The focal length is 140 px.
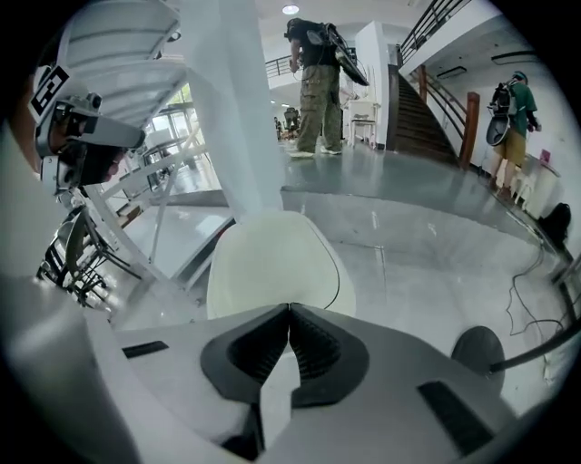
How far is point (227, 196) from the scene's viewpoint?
62.1 cm

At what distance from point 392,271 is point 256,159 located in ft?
2.574

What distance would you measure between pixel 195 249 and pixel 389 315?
92.1 cm

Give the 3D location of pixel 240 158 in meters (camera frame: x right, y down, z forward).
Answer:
(-0.203, -0.290, 0.471)

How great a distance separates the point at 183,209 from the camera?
104.1cm

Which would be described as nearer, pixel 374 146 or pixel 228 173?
pixel 228 173

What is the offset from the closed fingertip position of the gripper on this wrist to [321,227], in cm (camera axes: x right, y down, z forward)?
(16.8, -8.2, 61.7)

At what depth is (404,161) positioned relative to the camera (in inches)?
42.03

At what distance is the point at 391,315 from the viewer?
0.399 meters

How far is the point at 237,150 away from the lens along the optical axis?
452 mm

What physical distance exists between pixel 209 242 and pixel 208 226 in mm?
147

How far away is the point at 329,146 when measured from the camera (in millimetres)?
1353

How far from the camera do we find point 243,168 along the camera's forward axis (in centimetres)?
49.7

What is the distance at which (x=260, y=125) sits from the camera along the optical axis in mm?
464

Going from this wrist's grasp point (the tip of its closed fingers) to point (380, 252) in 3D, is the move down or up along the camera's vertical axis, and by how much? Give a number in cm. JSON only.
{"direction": "down", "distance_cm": 5.2}

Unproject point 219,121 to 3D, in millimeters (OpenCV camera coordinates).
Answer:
(-269, -409, 382)

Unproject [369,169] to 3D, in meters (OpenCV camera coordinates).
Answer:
(0.572, -0.468, 0.865)

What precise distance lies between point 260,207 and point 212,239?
0.351m

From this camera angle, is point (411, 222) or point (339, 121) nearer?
point (411, 222)

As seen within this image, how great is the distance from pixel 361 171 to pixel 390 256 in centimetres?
58.1

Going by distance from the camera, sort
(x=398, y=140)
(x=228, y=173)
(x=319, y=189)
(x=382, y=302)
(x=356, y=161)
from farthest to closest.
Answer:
(x=398, y=140), (x=356, y=161), (x=319, y=189), (x=228, y=173), (x=382, y=302)

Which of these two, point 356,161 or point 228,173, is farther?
point 356,161

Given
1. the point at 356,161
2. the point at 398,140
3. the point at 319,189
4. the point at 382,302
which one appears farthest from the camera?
the point at 398,140

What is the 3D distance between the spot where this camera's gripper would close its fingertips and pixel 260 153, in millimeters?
568

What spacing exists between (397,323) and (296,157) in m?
1.551

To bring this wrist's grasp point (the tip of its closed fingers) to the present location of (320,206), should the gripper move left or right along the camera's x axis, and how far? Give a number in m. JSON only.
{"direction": "right", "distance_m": 0.144}

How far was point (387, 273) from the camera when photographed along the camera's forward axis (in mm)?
539
